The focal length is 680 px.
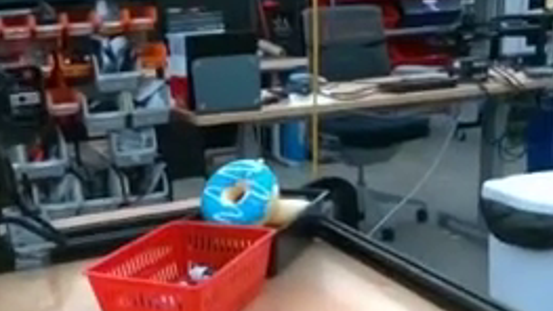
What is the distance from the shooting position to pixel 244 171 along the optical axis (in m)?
0.659

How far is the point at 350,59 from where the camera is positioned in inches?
113.04

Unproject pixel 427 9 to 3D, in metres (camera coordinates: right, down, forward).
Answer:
(0.734, -0.712, 3.608)

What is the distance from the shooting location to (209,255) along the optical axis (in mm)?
588

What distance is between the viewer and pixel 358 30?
10.178ft

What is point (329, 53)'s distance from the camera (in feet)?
9.321

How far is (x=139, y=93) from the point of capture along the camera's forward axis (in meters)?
2.296

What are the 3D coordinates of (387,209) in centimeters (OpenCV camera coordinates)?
(48.9, 24.9, 313.3)

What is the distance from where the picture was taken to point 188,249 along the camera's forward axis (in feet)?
1.940

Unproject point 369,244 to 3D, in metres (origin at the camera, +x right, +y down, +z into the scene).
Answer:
(0.081, 0.082, 0.623)

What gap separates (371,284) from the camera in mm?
547

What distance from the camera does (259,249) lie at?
0.528 metres
